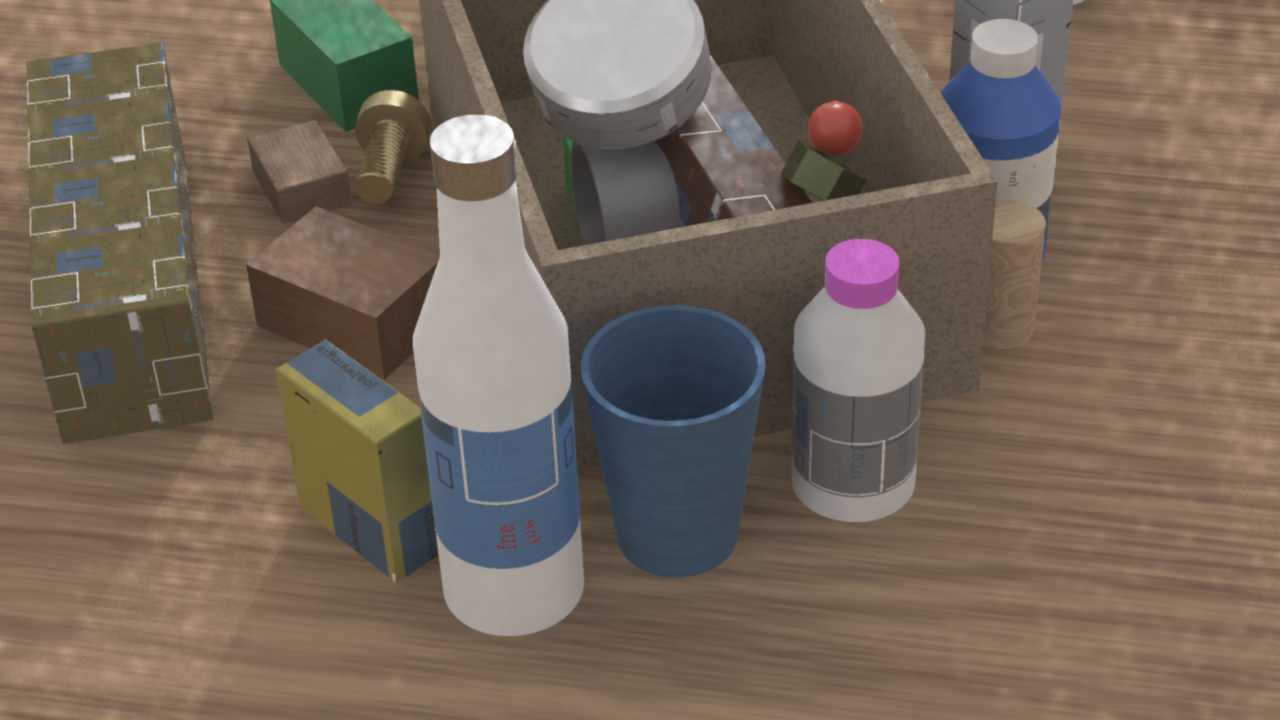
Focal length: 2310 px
How far is the block at pixel (343,289) located from the cup at pixel (674,462), in inches?
Answer:
8.9 inches.
Need to know if the block at pixel (343,289) is further from the camera than the cup at pixel (674,462). Yes or no?
Answer:
Yes.
Is the box at pixel (113,246) more distant from the camera than 20 inches? Yes or no?
Answer:
Yes.
Estimate the true distance between the spot at pixel (938,71) and the box at pixel (113,246). (in inches)
Answer:
18.5 inches.
Checking: how far is the spot at pixel (549,489) from the spot at pixel (1097,238), in inches?
Answer:
14.6 inches.
Work out how far the spot at pixel (989,283) is from the camera's viewpoint. (in inches)
Answer:
41.9 inches.
Estimate depth: the spot at pixel (218,135). (in inches)
Answer:
48.9 inches.
What's the distance from my viewpoint to the spot at pixel (736,78), in inches?
Answer:
49.7 inches.
